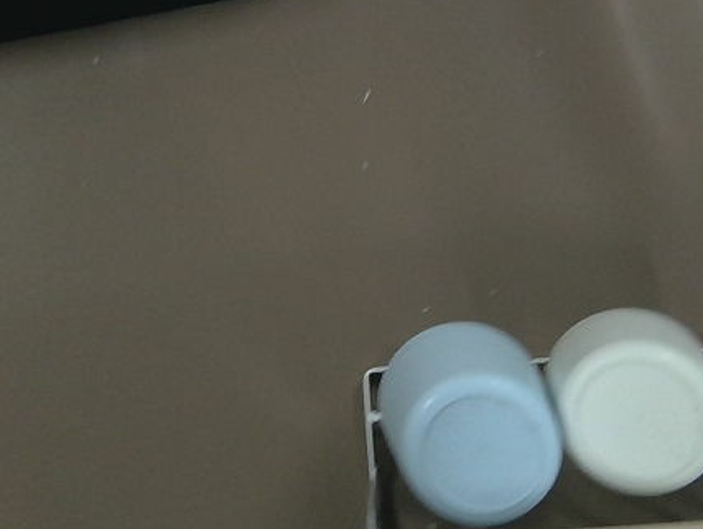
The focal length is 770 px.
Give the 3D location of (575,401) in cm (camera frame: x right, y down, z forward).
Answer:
(8.1, 4.9, 27.2)

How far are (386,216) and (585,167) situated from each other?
12.0cm

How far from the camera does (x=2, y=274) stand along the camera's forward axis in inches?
17.78

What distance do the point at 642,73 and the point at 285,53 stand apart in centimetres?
21.2

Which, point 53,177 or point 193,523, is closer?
point 193,523

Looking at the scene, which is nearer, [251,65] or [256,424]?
[256,424]

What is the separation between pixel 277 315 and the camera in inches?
17.31

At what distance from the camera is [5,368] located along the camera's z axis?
0.444 metres

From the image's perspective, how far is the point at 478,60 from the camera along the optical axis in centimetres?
45.4

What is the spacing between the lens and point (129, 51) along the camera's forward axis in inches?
18.36

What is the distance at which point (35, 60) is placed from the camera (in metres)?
0.469

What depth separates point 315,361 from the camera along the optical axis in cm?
43.5

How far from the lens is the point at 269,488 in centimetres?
42.7

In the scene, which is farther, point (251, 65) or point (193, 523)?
point (251, 65)

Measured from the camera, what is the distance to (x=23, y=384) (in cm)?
44.3

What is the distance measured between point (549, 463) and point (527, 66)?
267mm

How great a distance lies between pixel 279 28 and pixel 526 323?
227 mm

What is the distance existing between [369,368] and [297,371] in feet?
0.135

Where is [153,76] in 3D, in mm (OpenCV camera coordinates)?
(-116, -111, 463)

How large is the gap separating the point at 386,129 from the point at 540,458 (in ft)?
0.794

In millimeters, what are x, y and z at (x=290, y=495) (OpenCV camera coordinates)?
(-34, 128, 426)
